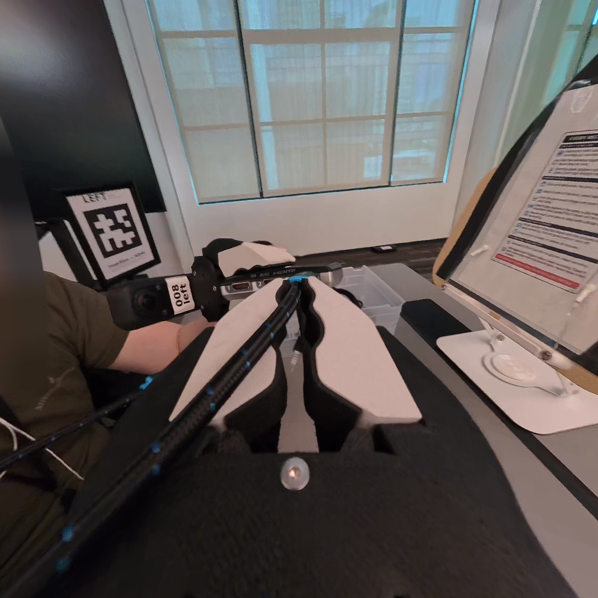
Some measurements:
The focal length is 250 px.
When you look at this photo, can you tell me which of the two, the surface at 474,98 or the surface at 138,348, is positioned farther away from the camera that took it?

surface at 474,98

I need to know: is the surface at 310,106 nearer the camera than the surface at 288,282 is?

no

At what distance from the camera does the surface at 522,50 appear? Report lengths in mm. Leave out the unit.

2249

Depth check: which is nearer the camera, the surface at 283,441 or the surface at 182,321?

surface at 283,441

How far would I have to move to get from the surface at 310,106 to the surface at 182,321 in a straight line? Report lengths in mm. Leave out the unit.

2809

